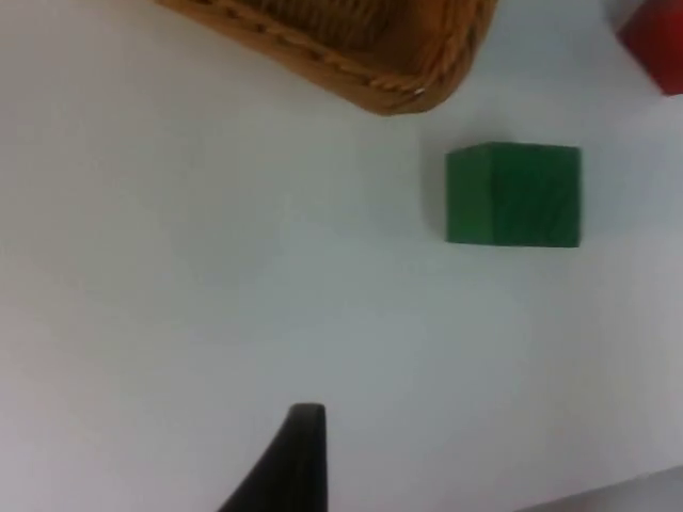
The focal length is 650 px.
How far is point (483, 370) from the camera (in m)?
0.36
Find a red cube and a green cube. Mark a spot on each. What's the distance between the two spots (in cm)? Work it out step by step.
Red cube: pixel (656, 36), depth: about 35.0 cm
Green cube: pixel (514, 194), depth: about 30.5 cm
Offset in the image plane: about 12.4 cm
Depth offset = 35.0 - 30.5 = 4.5 cm
Total distance = sqrt(offset in the image plane^2 + depth offset^2) = sqrt(12.4^2 + 4.5^2) = 13.2 cm
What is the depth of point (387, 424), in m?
0.34
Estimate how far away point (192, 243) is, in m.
0.31
